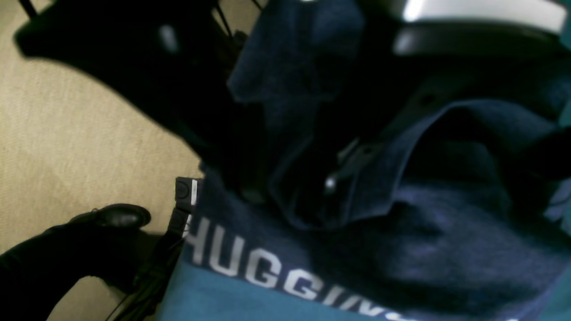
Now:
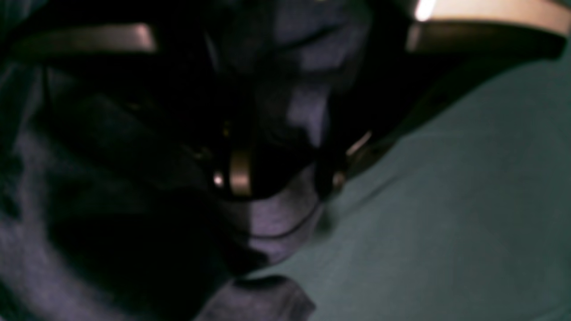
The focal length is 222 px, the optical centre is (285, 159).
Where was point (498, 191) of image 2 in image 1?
out of view
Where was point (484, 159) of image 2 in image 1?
out of view
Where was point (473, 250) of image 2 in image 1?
out of view
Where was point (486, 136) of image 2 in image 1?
out of view
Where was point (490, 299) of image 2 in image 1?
out of view
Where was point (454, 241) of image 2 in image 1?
out of view
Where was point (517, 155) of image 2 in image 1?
out of view
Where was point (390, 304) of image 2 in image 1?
out of view
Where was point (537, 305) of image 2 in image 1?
out of view
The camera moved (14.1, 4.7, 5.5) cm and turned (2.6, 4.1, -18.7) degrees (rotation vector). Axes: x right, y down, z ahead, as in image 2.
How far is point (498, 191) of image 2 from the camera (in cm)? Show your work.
In image 1: out of view, so can't triangulate
Depth by eye ≈ 14.6 cm
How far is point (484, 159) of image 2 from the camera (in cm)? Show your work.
In image 1: out of view, so can't triangulate
Depth by eye ≈ 14.4 cm
